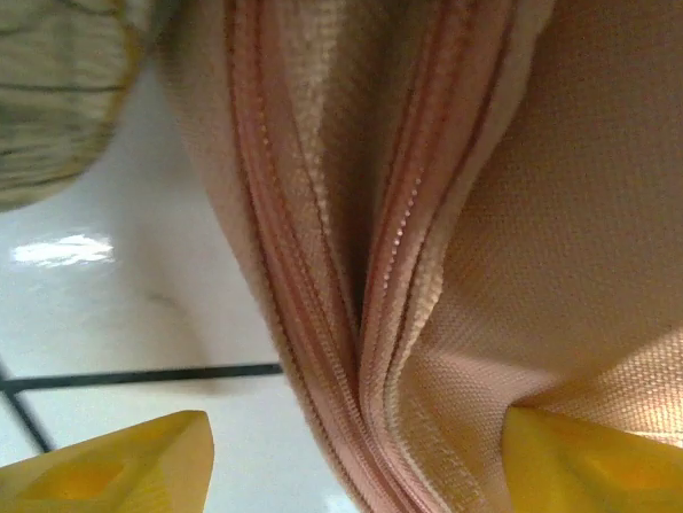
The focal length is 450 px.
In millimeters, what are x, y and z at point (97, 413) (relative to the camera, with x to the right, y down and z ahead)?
(-55, 36, 102)

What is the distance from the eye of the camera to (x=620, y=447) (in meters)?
0.070

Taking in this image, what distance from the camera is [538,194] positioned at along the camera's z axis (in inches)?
2.54

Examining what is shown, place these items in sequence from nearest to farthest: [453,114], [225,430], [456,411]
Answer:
1. [453,114]
2. [456,411]
3. [225,430]

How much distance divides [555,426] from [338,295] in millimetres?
45

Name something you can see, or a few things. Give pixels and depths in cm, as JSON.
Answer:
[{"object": "slim pale-pink pouch", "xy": [472, 261], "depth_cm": 7.0}]

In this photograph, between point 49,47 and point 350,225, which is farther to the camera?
point 350,225

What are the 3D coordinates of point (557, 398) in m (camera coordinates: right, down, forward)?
(0.040, 0.026, 0.083)

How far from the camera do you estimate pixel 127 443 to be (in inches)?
2.95

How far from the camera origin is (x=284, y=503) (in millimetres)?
128

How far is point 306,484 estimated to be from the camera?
12.4 centimetres

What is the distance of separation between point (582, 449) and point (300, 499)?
0.086m

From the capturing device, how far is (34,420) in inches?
4.01

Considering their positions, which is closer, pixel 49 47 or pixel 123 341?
pixel 49 47

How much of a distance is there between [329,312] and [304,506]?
0.088 m

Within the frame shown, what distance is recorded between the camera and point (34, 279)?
0.081 meters

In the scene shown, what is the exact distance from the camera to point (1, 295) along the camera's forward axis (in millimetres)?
82

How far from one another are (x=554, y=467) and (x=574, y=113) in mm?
54
